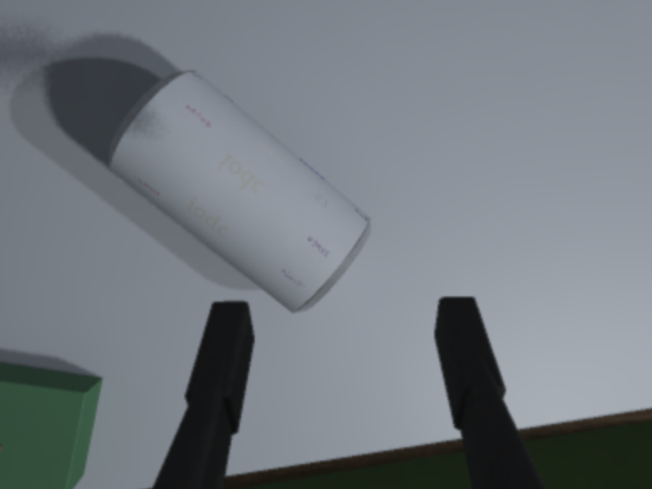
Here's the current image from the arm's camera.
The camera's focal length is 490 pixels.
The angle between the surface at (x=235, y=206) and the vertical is 75 degrees.
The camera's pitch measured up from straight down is 7 degrees.
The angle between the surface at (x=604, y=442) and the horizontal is 90 degrees.
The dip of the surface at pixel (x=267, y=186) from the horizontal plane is 15 degrees.
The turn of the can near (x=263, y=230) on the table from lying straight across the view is 39 degrees.
